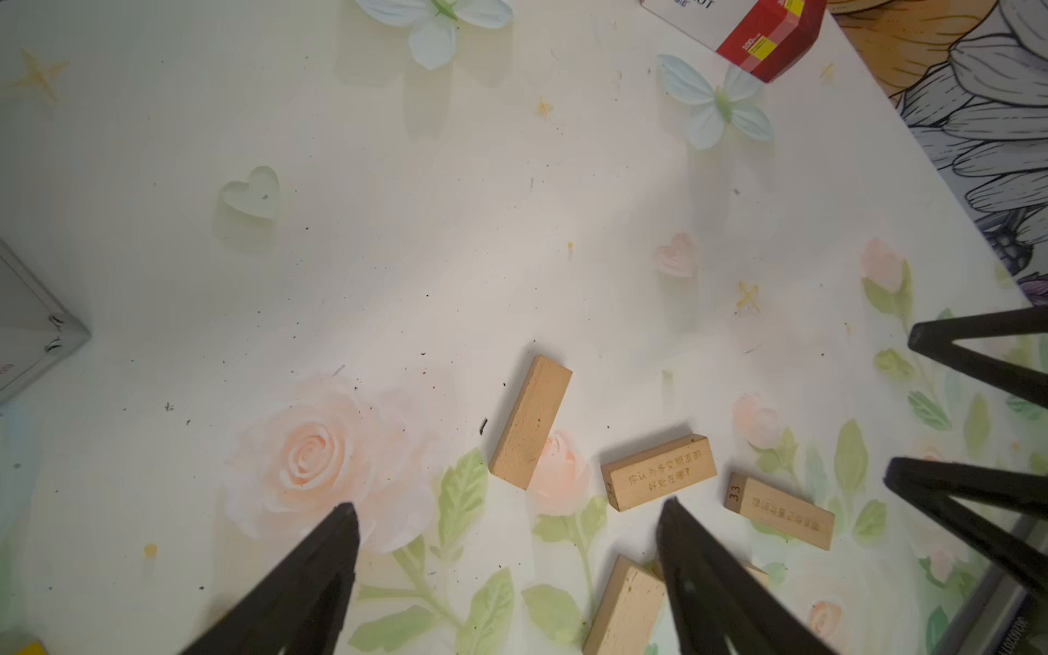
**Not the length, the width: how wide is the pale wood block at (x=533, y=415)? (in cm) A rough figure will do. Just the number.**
3

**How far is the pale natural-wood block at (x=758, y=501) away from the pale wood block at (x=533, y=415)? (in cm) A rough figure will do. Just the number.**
17

